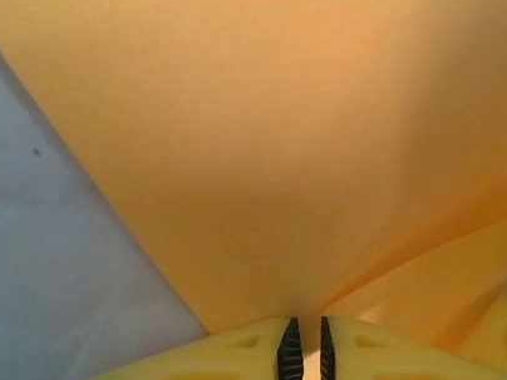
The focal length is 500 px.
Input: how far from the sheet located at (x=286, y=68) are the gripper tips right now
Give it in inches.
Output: 2.0
